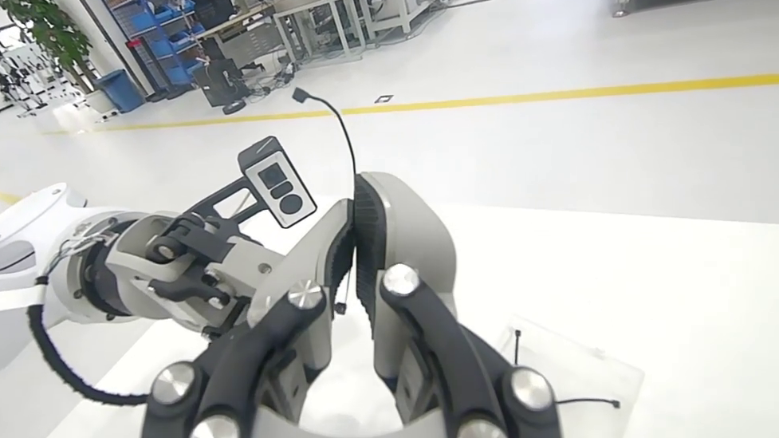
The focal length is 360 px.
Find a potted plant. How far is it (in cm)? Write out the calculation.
Position in the image: (39, 19)
Edges: (37, 43), (68, 14)
Span in the image = √((68 - 37)² + (43 - 14)²) = 42 px
Physical span ≈ 51.7 cm
Distance = focal length × physical span / span in the image = 360 × 51.7 / 42 = 443.1 cm
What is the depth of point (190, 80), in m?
4.531
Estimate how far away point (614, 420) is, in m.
0.268
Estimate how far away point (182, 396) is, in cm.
6.5
